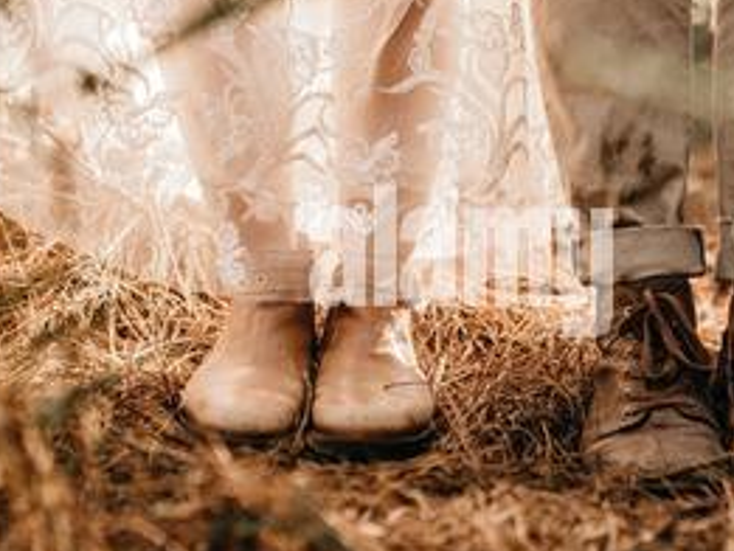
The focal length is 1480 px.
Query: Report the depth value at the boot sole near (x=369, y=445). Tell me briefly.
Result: 1169 millimetres.
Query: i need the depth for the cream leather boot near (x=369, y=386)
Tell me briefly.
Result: The camera is 1192 millimetres from the cream leather boot near (x=369, y=386).
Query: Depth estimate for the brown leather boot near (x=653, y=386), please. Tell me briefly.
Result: Depth: 1157 millimetres.
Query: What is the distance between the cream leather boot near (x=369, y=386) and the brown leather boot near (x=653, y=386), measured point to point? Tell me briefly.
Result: About 227 millimetres, straight-line.
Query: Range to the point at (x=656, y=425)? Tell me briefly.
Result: Close to 1137 millimetres.
